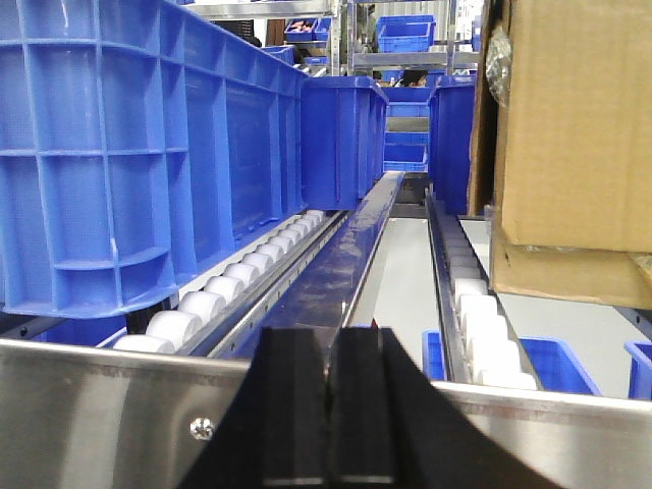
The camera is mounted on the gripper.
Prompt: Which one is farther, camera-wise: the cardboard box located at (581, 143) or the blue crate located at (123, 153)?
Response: cardboard box

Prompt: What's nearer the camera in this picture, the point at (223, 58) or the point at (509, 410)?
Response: point at (509, 410)

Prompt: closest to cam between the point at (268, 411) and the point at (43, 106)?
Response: point at (268, 411)

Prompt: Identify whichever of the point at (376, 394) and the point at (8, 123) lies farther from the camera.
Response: point at (8, 123)

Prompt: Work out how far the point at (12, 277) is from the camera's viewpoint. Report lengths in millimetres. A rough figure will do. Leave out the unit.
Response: 254

